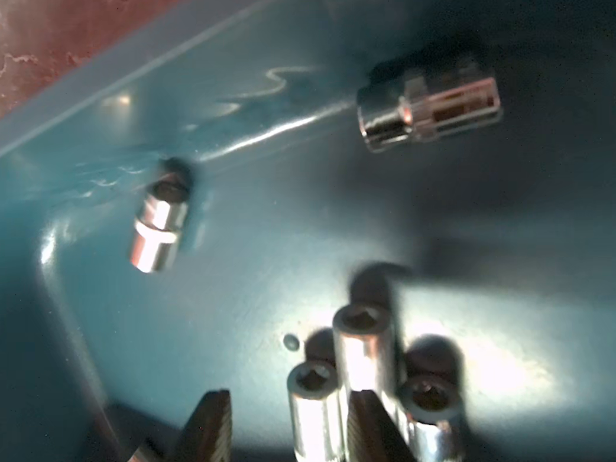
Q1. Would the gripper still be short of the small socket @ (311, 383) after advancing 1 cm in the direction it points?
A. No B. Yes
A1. B

